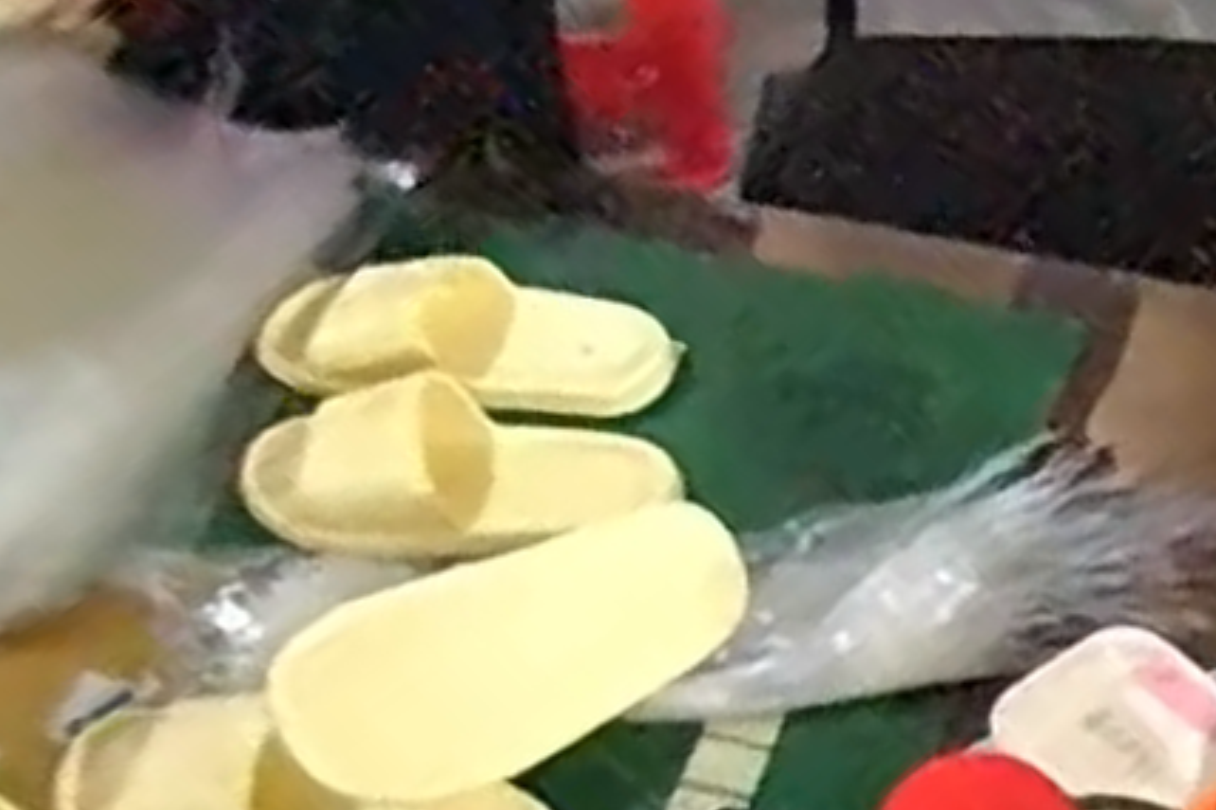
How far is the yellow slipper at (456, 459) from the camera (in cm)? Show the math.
Edge pixels: (236, 484), (675, 462)
Physical size across the view ≈ 24.8 cm
Apparent size = sqrt((675 - 236)^2 + (484 - 462)^2) = 440 px
Focal length ≈ 2000 px
Distance = focal length * physical size / apparent size = 2000 * 24.8 / 440 = 112.7 cm
